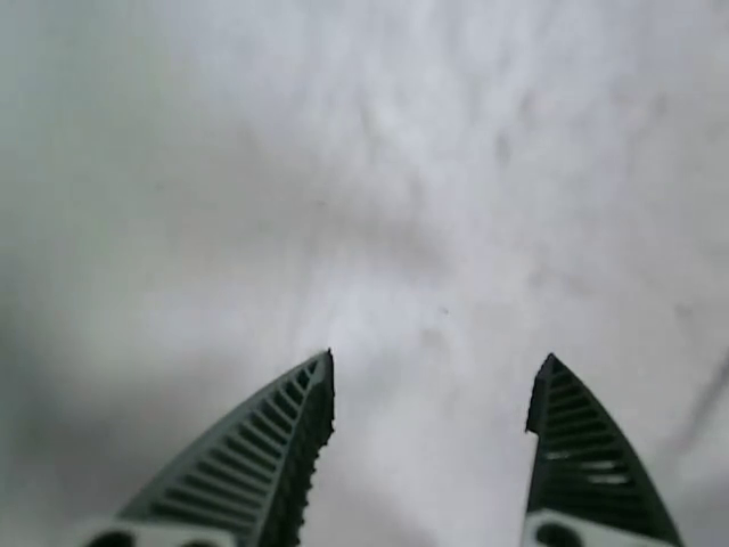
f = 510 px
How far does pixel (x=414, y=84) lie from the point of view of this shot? 14.6 cm
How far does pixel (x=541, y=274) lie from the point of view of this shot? 15.4 cm
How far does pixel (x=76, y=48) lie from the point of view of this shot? 14.9 cm
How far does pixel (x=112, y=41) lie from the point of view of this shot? 14.8 cm
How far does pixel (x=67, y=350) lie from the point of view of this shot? 16.6 cm
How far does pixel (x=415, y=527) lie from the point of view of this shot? 17.2 cm
